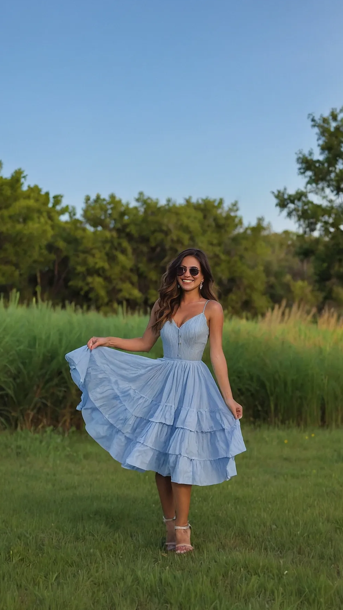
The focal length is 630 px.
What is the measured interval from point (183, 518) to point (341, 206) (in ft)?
98.9

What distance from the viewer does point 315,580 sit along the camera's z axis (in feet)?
11.1

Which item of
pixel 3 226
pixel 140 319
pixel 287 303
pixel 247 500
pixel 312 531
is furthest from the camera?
pixel 287 303

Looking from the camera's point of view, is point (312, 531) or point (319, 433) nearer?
point (312, 531)

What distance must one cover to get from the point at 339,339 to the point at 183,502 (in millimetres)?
8966

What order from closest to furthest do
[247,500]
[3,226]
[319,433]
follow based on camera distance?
1. [247,500]
2. [319,433]
3. [3,226]

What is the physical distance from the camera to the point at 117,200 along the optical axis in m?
43.1

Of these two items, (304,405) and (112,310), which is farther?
(112,310)

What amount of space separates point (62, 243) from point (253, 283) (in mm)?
12991

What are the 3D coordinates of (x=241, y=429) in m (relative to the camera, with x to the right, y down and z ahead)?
(1.07, 1.88, 9.52)

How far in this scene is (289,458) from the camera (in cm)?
756

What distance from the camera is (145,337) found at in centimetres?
441

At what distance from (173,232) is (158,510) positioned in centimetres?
3628

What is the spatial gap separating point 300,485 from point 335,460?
1.48 metres

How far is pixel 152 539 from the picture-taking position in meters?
4.27

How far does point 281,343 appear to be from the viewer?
11.0m

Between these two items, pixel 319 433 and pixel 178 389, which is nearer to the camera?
pixel 178 389

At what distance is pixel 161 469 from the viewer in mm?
3993

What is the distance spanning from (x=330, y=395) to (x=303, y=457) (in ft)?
8.92

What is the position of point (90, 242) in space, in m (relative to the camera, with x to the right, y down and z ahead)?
(-5.10, -3.93, 39.73)

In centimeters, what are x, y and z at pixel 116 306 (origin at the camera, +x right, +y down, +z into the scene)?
(-311, 9, 3549)

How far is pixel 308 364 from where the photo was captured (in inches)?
406

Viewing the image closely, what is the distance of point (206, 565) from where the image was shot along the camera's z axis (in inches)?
142
